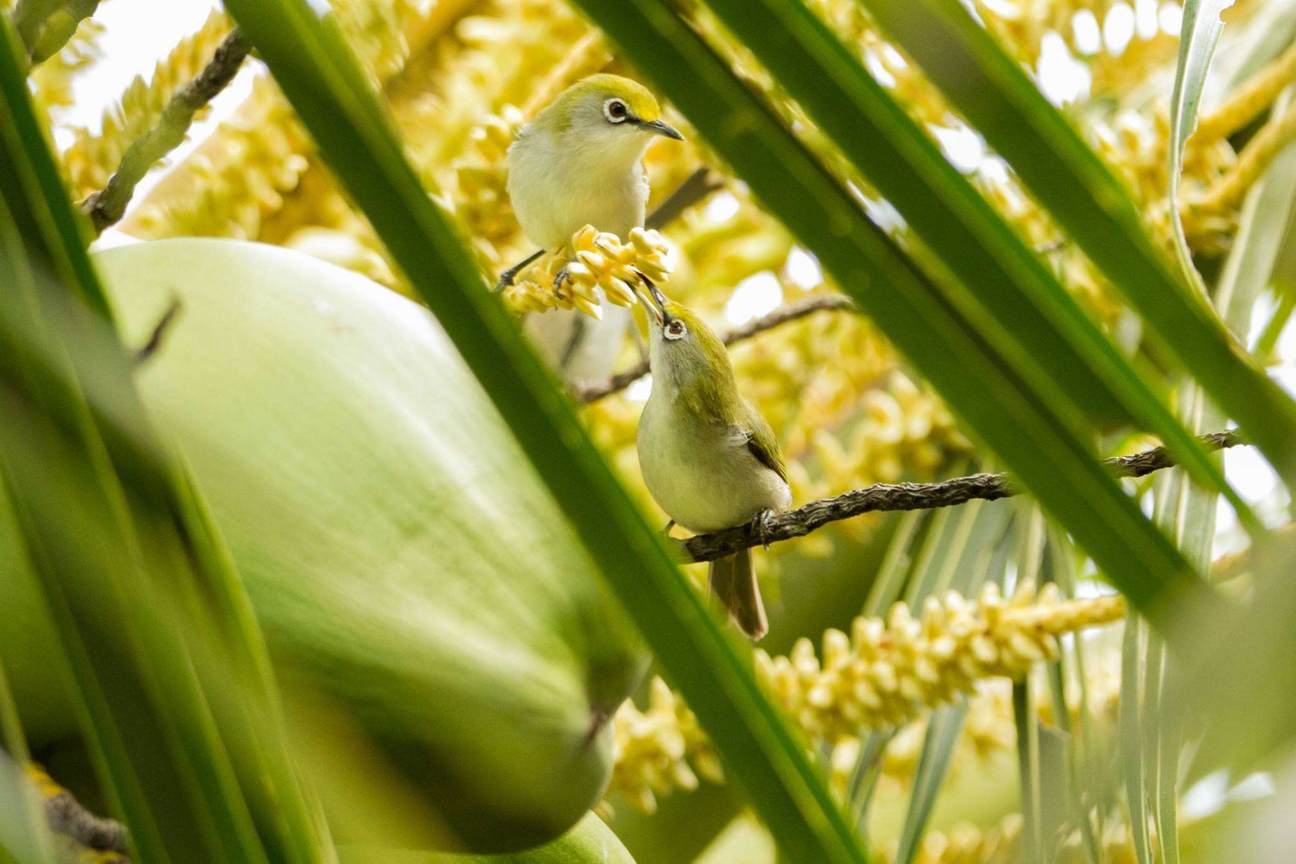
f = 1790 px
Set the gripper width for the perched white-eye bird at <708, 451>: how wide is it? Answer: About 0.045 m across.
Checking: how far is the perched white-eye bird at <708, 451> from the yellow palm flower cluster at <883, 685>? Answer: ~0.098 m
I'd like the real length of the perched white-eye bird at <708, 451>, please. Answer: I'd guess 0.120 m.
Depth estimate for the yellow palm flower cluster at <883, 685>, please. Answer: Approximately 0.525 m.
